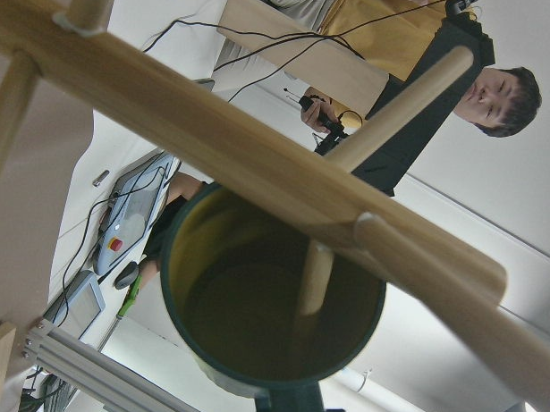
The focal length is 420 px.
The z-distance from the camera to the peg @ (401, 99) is 155 millimetres.
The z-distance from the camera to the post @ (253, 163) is 128 millimetres.
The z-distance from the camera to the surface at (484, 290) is 126 millimetres.
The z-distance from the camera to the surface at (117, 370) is 583 millimetres.
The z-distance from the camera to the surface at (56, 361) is 582 millimetres.
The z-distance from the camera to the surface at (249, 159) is 128 millimetres.
